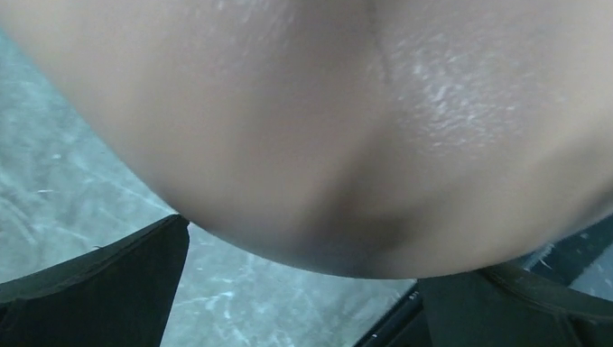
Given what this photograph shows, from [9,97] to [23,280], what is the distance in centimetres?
21.1

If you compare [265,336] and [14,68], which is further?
[265,336]

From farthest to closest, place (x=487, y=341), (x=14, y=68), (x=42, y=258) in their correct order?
(x=42, y=258), (x=14, y=68), (x=487, y=341)

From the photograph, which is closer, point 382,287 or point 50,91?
point 50,91

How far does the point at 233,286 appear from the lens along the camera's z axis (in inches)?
11.90

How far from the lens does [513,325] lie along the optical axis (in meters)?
0.073

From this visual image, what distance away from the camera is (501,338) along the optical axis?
0.077 meters

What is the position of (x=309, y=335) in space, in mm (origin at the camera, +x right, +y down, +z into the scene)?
(3, 137, 326)

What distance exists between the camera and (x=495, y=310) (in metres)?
0.080

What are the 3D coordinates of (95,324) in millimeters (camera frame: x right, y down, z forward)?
(-48, 34, 88)

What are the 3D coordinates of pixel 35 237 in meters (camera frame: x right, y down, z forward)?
(-0.186, 0.044, 0.269)

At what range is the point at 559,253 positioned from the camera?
338 mm

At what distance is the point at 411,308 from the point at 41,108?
314mm

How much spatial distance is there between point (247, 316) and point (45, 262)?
151 mm

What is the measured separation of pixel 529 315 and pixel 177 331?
29.3cm

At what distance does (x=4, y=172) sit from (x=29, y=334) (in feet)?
0.786

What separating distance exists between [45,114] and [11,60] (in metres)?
0.035

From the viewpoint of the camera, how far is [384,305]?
1.082 feet

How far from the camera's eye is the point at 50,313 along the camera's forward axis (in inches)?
2.87

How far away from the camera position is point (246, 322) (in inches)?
12.32

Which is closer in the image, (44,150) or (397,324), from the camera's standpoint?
(44,150)

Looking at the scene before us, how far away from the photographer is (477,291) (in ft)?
0.291

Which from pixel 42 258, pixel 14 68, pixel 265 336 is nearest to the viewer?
pixel 14 68
